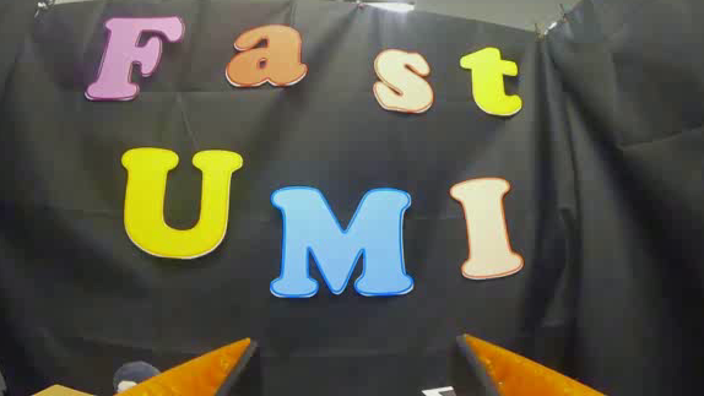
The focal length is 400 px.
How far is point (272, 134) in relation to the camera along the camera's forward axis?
1.022 meters

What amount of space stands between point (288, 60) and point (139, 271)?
2.511 feet

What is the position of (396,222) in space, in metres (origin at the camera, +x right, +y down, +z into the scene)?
(0.112, 0.071, 1.006)

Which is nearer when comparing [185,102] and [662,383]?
[662,383]

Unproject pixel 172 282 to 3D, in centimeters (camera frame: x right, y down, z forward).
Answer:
(-43.4, 23.7, 88.7)

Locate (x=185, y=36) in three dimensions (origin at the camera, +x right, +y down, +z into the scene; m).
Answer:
(-0.499, -0.549, 1.038)

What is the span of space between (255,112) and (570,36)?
3.290ft

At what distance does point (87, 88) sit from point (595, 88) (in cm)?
142.0

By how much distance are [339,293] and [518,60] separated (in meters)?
1.023

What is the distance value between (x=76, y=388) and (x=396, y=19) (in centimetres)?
157.4

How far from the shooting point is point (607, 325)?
2.510ft

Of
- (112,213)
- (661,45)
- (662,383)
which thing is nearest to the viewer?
(662,383)

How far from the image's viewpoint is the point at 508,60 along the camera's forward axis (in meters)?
1.196

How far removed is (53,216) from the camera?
33.10 inches

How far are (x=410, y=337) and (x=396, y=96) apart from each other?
745 mm

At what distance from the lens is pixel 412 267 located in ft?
3.220

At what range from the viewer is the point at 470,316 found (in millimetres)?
954

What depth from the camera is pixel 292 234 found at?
96.0 centimetres

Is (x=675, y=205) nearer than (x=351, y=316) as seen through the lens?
Yes

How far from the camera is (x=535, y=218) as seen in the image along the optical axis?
103.8 cm

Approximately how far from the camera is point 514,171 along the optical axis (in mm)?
1076

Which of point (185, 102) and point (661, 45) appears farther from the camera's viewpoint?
point (185, 102)

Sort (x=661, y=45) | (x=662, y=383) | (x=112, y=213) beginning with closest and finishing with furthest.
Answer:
1. (x=662, y=383)
2. (x=661, y=45)
3. (x=112, y=213)
